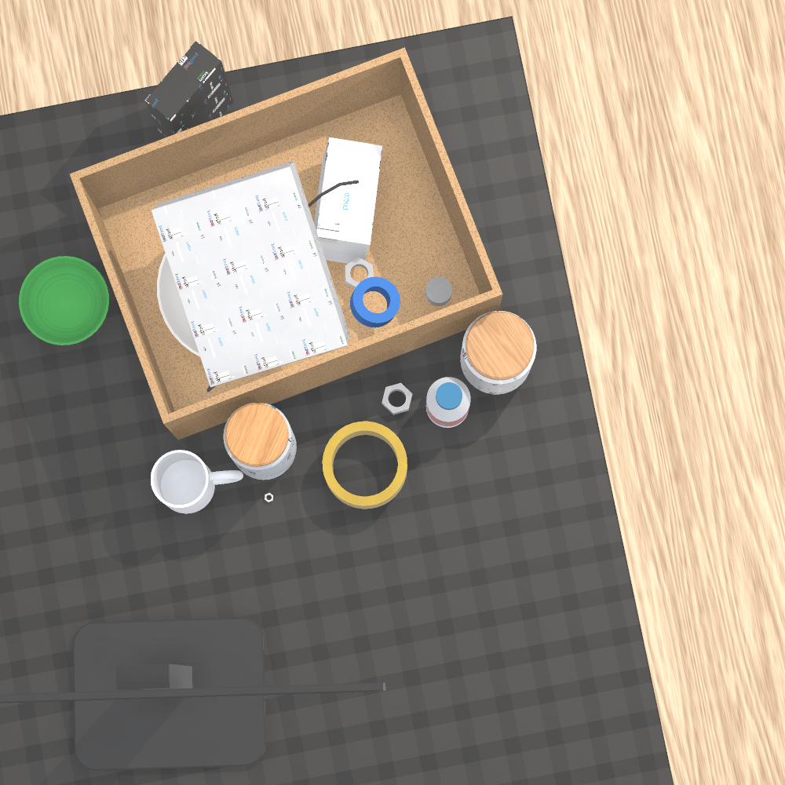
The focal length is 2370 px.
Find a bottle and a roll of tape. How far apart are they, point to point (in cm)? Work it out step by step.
Bottle: at (447, 402), depth ≈ 267.4 cm
Roll of tape: at (378, 287), depth ≈ 272.0 cm
Offset across the image ≈ 15.3 cm
Depth offset = 272.0 - 267.4 = 4.6 cm
Distance = sqrt(offset across the image^2 + depth offset^2) = sqrt(15.3^2 + 4.6^2) = 16.0 cm
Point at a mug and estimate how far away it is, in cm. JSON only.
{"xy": [187, 481], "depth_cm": 276.5}
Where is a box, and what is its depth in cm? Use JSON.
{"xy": [190, 93], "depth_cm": 263.5}
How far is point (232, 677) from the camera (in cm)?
273.1
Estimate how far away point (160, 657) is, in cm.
273.4
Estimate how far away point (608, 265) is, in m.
3.712
